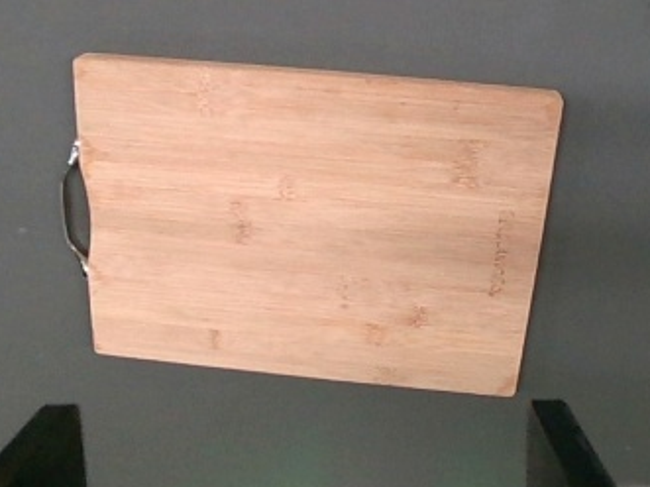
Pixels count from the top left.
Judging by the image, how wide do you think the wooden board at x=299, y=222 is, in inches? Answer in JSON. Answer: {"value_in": 12.8}
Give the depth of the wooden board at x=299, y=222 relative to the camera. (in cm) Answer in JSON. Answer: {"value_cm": 54.4}
